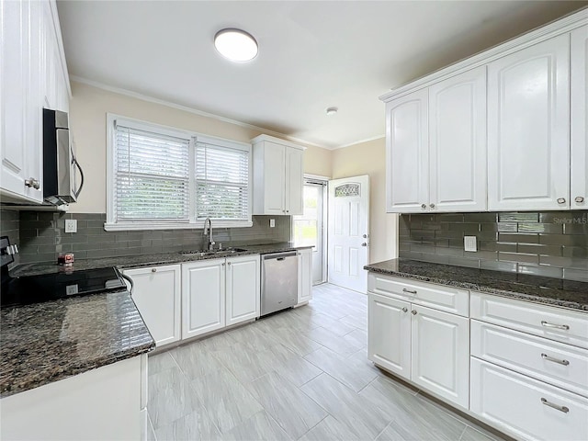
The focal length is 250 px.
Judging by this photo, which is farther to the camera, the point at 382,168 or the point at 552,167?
the point at 382,168

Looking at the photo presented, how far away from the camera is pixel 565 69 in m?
1.50

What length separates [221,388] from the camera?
78.5 inches

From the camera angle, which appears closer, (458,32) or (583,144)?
(583,144)

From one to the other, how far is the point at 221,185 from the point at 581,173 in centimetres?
336

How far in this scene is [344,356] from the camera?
8.00ft

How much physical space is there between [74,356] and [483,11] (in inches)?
109

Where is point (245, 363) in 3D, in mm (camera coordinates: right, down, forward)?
(-446, 1320, 2316)

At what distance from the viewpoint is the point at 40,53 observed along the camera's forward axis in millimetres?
1237

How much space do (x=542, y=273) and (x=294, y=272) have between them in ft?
8.34

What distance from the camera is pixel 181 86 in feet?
8.73

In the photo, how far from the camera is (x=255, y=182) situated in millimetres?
3721

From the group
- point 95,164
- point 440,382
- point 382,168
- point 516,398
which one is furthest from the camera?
point 382,168

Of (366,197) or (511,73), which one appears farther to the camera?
(366,197)

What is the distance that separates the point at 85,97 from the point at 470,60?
3.48 metres

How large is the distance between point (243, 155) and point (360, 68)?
6.58 feet

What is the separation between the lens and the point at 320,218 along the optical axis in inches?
199

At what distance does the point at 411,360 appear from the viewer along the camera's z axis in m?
1.90

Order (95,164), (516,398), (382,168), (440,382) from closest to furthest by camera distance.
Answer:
(516,398)
(440,382)
(95,164)
(382,168)

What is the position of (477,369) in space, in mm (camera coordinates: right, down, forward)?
(1156, 942, 1582)

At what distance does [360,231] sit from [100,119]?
385 centimetres

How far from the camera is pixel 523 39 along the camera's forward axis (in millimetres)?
1623

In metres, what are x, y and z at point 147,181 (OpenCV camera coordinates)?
(-1.69, -0.45, 2.89)
